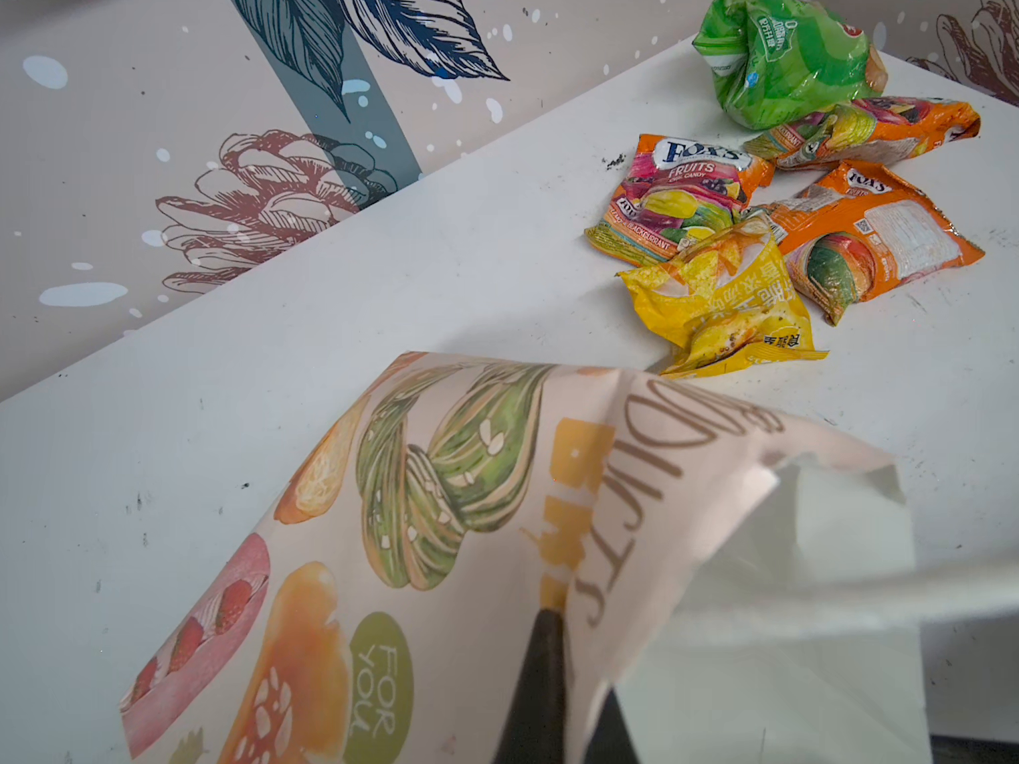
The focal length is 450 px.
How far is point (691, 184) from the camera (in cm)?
40.5
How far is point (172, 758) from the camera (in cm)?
16.6
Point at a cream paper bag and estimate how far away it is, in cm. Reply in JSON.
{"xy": [506, 493], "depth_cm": 11.9}
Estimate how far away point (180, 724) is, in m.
0.170
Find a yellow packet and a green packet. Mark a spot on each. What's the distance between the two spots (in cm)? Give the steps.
Yellow packet: pixel (720, 301), depth ≈ 33.9 cm
Green packet: pixel (787, 58), depth ≈ 41.6 cm
Offset in the image plane ≈ 23.8 cm
Depth offset = 41.6 - 33.9 = 7.7 cm
Total distance = sqrt(offset in the image plane^2 + depth offset^2) = sqrt(23.8^2 + 7.7^2) = 25.0 cm
